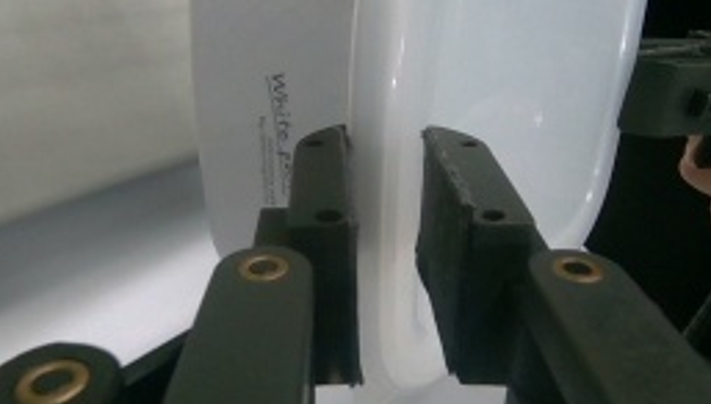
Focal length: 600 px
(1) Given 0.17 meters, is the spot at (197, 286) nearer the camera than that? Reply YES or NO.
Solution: NO
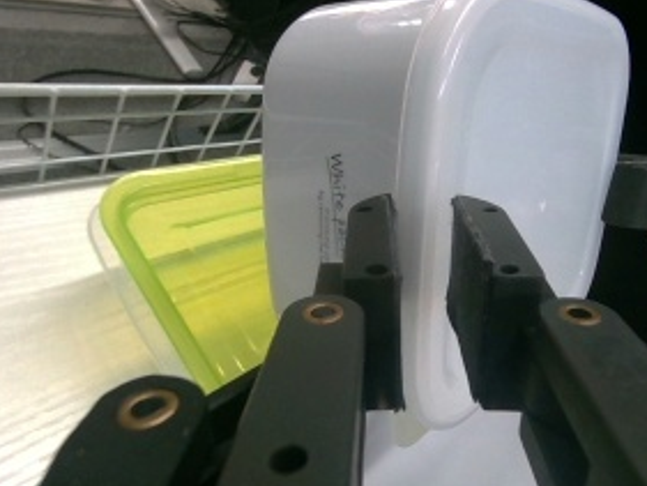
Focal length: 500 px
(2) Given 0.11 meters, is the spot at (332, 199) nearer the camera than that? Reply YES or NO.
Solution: NO
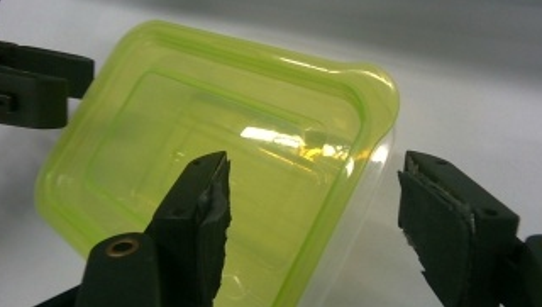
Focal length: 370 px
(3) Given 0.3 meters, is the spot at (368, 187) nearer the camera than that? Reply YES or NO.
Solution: YES
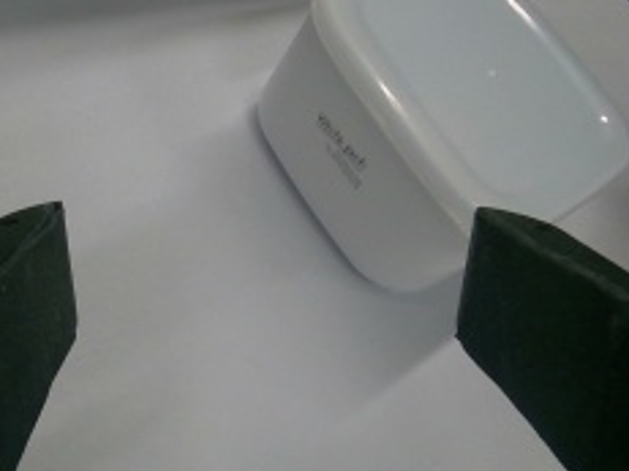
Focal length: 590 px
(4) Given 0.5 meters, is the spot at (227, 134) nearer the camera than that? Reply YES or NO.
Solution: YES
